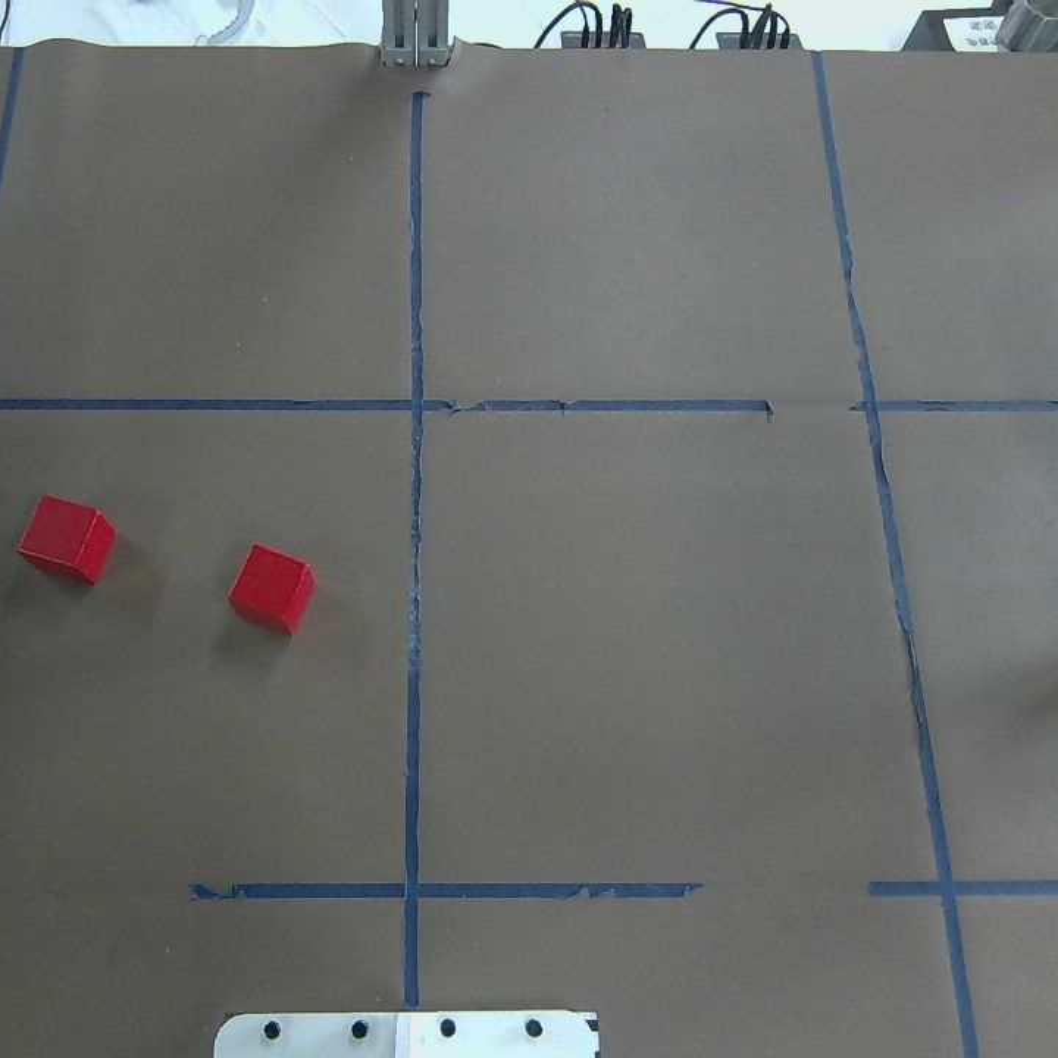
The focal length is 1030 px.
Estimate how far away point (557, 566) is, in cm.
85.2
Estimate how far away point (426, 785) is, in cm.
78.3
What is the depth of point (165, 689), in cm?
80.8
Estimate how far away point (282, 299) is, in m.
0.934
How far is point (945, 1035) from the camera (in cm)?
72.4
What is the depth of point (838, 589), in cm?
84.5
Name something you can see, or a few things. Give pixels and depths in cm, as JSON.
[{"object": "aluminium frame post", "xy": [413, 33], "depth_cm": 99.2}, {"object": "steel cup", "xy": [1027, 25], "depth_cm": 107.5}]
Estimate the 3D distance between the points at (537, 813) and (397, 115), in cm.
67.5
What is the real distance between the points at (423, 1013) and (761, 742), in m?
0.322
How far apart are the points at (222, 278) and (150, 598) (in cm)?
30.8
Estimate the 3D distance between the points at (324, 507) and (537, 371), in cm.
22.4
